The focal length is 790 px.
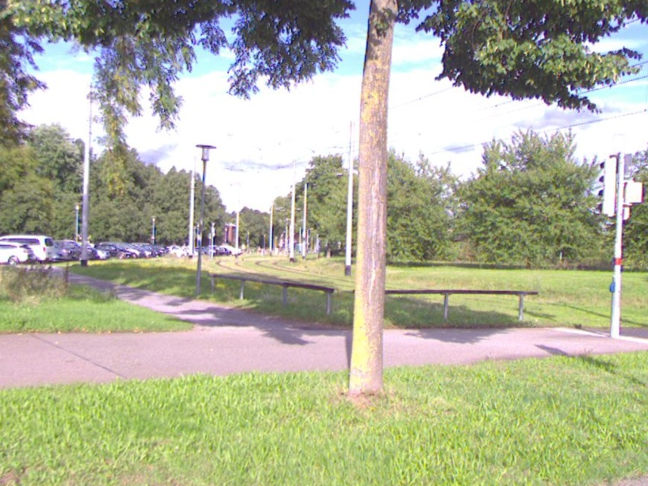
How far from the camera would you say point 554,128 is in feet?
180

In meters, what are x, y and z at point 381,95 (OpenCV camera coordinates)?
(0.50, -1.25, 7.05)

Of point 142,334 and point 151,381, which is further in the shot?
point 142,334

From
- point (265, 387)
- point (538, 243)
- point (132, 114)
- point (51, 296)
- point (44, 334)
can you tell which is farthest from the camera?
point (538, 243)

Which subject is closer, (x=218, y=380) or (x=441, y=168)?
(x=218, y=380)

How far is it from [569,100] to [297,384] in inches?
149

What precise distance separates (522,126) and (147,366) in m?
51.3

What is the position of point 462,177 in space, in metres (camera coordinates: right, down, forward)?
(9.45, -4.30, 54.95)

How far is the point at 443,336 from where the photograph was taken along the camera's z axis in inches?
540

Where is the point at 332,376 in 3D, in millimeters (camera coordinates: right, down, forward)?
(89, 1406, 8557)

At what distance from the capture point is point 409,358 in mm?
10625

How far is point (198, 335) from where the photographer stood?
11.9 meters

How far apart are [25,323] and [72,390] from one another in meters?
4.66

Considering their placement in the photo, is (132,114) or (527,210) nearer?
(132,114)

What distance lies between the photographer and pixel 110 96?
1354 centimetres

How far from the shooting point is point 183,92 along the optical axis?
12719 millimetres

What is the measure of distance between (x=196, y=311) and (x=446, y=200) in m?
43.1

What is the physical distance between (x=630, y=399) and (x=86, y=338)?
6.96m

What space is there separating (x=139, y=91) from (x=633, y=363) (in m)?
9.15

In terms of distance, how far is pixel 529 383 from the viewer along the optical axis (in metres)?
8.67

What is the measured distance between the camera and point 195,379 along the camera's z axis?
7625 mm

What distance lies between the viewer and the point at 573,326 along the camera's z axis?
56.7 feet

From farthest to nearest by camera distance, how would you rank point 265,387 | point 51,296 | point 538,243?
point 538,243
point 51,296
point 265,387
